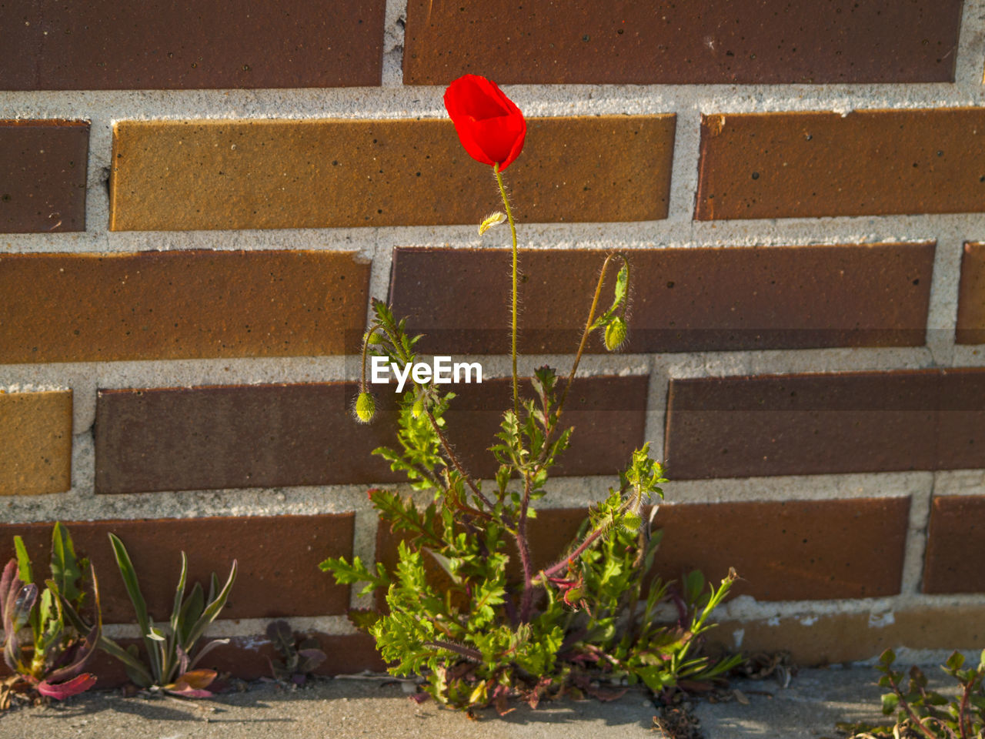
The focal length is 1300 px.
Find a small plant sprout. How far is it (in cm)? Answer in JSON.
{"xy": [171, 634], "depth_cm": 58.4}
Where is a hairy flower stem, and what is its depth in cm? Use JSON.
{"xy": [514, 283], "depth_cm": 49.8}
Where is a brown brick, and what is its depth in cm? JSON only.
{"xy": [378, 175], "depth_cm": 56.0}
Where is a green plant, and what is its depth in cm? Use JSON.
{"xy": [493, 518], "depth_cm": 55.1}
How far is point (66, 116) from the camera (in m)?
0.544
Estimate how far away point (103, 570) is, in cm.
58.5
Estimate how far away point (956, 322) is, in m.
0.597
